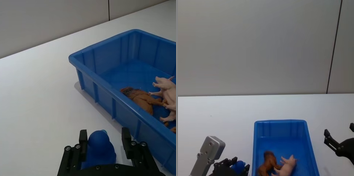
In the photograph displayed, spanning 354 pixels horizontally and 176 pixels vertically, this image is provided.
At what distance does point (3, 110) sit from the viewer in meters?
0.275

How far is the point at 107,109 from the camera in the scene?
23.8cm

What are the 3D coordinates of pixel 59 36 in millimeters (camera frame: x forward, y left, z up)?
(509, 99, 179)

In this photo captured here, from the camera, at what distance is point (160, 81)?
24.5cm

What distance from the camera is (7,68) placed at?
0.379 m

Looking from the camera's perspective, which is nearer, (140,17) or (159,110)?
(159,110)

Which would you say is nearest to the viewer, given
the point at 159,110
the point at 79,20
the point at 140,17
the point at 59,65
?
the point at 159,110

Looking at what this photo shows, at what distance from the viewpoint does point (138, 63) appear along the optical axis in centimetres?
33.1

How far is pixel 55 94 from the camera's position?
0.293 m

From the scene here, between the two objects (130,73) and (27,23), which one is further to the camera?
(27,23)

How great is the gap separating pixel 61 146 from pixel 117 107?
99 millimetres

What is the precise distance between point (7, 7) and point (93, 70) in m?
0.295

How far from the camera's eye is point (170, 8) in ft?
2.056

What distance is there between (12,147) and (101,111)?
14.6cm

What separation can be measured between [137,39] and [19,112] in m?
0.285

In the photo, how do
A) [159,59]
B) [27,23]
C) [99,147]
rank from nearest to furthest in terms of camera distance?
[99,147]
[159,59]
[27,23]

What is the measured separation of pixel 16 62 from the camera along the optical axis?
40.1 cm

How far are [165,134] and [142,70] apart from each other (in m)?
0.208

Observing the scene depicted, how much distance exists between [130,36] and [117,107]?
0.187 metres

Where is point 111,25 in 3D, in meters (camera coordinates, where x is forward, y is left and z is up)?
(0.535, -0.089, 0.234)

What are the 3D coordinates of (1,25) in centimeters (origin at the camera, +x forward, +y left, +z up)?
(39.7, 23.2, 16.7)

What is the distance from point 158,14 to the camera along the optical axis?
0.585m

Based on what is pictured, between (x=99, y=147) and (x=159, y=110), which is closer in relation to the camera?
(x=99, y=147)
